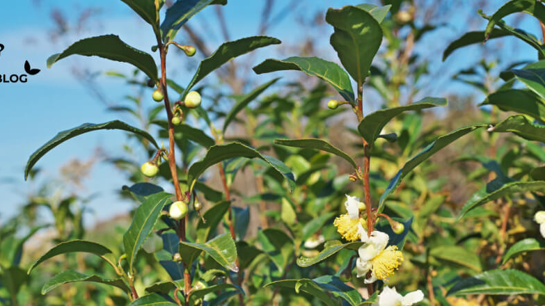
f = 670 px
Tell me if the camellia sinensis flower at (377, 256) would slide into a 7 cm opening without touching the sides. yes
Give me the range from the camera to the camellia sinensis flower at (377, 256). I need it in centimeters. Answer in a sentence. I'd estimate 42.4 cm.
